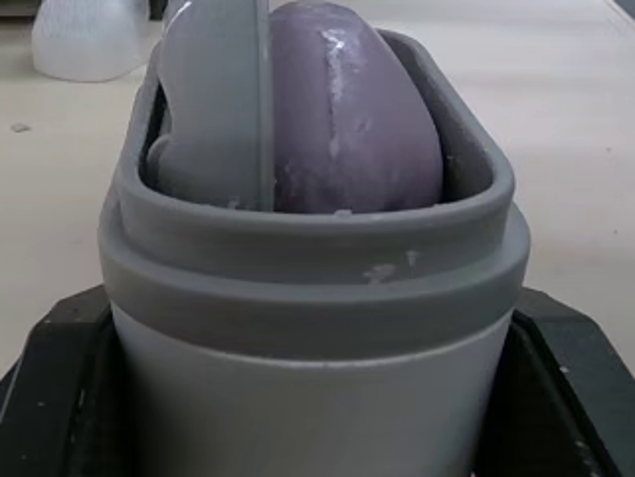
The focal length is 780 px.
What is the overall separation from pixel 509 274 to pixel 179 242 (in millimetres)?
29

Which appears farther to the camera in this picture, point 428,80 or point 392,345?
point 428,80

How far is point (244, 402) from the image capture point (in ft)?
0.222

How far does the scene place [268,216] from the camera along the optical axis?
62 millimetres

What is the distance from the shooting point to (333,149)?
7.2 centimetres

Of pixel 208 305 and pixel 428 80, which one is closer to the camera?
pixel 208 305

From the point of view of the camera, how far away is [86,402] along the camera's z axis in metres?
0.066

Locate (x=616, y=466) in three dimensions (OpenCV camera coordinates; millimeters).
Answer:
(24, 18, 64)

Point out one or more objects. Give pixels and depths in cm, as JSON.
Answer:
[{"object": "purple soap", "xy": [345, 109], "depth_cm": 7.4}, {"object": "lid", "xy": [86, 28], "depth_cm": 29.6}]

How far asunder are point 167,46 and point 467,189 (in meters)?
0.034

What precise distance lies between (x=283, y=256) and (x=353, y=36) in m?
0.030

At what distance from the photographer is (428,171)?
78mm

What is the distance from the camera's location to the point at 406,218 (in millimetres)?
63

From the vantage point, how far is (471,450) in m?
0.082

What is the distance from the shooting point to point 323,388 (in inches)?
2.62

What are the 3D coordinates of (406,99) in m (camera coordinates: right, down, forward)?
(0.009, -0.014, 0.079)
